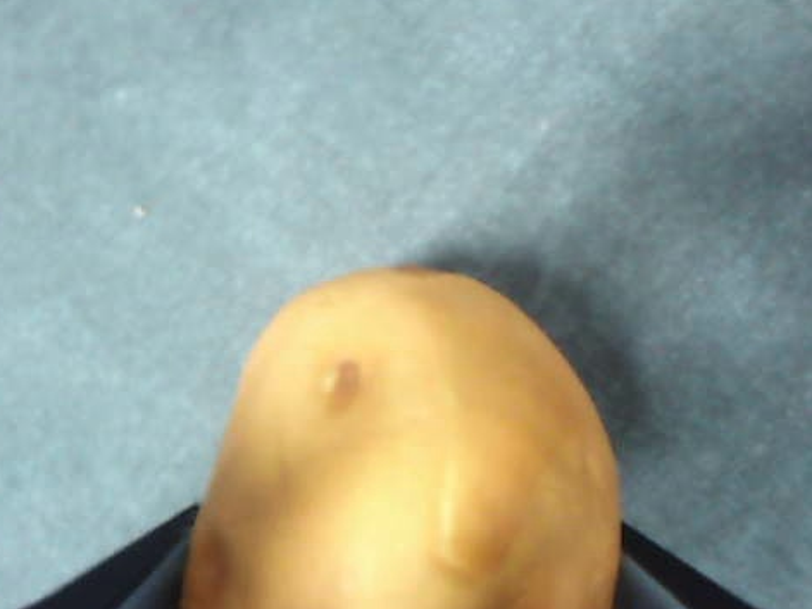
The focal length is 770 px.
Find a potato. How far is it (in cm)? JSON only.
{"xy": [407, 537], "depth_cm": 8.0}
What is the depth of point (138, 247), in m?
0.146
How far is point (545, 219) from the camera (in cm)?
13.8
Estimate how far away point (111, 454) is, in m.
0.150
